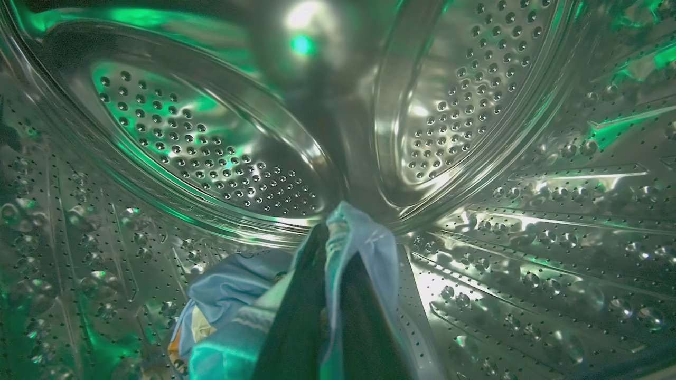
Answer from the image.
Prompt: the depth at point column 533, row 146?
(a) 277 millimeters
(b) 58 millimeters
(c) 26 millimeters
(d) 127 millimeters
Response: a

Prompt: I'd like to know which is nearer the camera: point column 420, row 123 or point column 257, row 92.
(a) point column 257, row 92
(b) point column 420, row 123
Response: a

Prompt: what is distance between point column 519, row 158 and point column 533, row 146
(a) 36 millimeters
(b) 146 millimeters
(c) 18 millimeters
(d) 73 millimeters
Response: c

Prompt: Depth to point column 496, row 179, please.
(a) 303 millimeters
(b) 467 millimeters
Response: a

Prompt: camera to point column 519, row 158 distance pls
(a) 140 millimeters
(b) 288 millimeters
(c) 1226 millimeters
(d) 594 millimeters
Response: b

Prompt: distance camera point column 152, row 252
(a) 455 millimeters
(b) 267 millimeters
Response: b

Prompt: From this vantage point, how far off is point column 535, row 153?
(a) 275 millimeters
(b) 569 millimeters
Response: a

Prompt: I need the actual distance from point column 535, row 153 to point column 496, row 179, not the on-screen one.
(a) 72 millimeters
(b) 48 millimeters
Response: b

